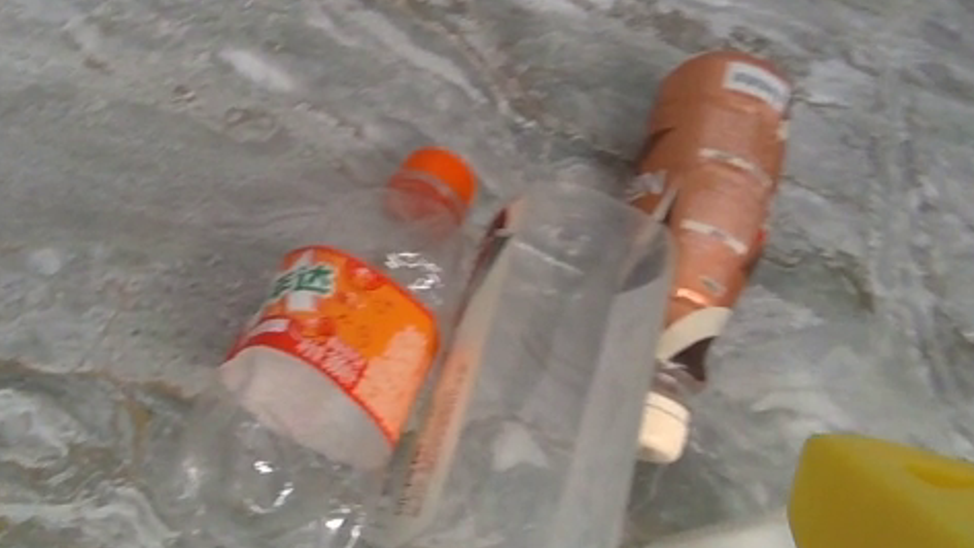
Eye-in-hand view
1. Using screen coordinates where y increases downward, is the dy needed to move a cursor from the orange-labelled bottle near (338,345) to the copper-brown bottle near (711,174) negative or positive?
negative
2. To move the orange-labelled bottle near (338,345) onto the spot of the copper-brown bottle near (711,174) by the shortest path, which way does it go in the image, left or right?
right
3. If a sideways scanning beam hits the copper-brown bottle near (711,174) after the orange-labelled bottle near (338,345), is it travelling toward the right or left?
right
